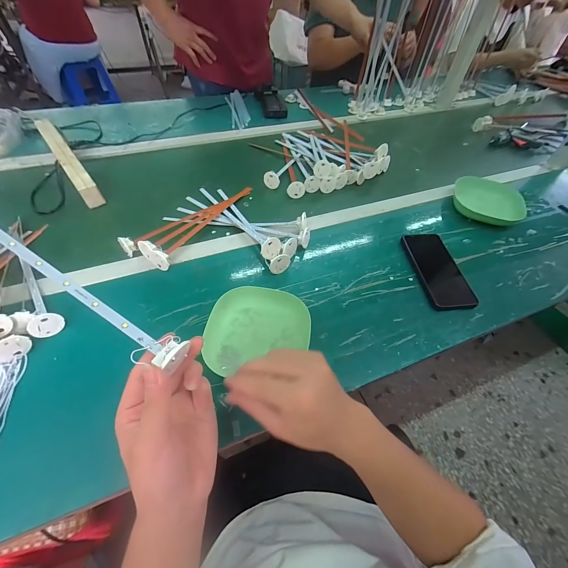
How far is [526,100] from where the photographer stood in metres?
1.183

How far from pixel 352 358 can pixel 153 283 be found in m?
0.338

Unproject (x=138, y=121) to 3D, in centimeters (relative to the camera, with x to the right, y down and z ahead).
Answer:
(-44.8, -50.1, 83.6)

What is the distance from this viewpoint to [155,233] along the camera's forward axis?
1.668ft

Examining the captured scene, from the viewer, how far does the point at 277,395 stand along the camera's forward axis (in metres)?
0.241

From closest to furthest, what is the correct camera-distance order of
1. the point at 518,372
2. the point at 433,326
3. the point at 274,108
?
1. the point at 433,326
2. the point at 274,108
3. the point at 518,372

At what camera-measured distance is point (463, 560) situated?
26.2cm

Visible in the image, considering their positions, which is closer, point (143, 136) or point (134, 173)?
point (134, 173)

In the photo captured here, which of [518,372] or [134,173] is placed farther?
[518,372]

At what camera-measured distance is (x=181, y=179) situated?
65.5cm

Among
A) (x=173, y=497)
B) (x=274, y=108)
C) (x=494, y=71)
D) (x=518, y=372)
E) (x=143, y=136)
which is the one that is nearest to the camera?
(x=173, y=497)

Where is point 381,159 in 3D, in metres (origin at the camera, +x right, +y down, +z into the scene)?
(0.241, -0.305, 0.668)

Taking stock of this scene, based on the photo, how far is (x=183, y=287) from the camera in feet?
1.478

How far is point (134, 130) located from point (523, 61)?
1788 mm

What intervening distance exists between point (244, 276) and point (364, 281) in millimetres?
210

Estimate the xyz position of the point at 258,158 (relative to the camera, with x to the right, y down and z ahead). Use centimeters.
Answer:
(-6.9, -33.7, 72.9)

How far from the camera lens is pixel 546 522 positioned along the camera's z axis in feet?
2.862

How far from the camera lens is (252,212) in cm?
59.1

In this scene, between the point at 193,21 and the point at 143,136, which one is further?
the point at 193,21

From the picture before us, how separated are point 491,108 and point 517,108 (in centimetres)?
23.1

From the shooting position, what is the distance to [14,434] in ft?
1.048

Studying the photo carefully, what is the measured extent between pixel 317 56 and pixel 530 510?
1.934 metres

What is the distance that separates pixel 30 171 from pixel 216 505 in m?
0.867
